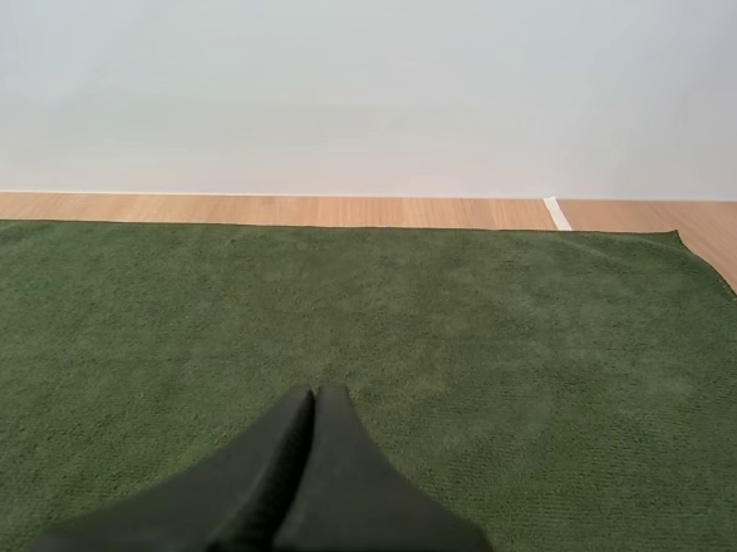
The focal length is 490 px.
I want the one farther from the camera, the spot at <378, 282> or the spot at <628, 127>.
the spot at <628, 127>

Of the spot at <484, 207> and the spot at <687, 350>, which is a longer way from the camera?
the spot at <484, 207>

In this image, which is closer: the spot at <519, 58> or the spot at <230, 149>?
the spot at <519, 58>

